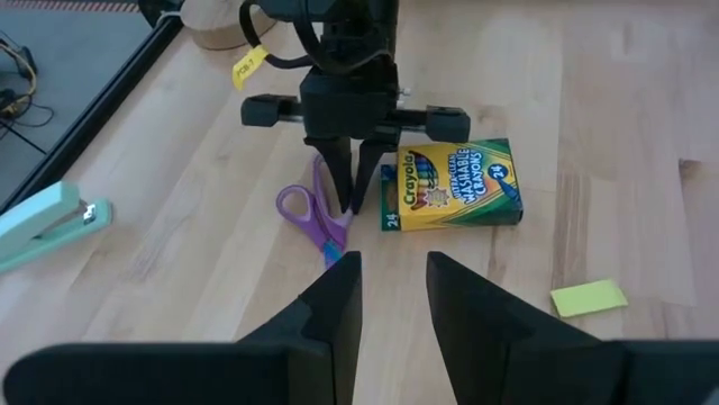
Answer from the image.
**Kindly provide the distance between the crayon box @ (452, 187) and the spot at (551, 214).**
8.7 centimetres

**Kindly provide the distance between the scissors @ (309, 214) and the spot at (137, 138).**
26.6 centimetres

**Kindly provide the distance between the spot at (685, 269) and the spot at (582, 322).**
8.8 centimetres

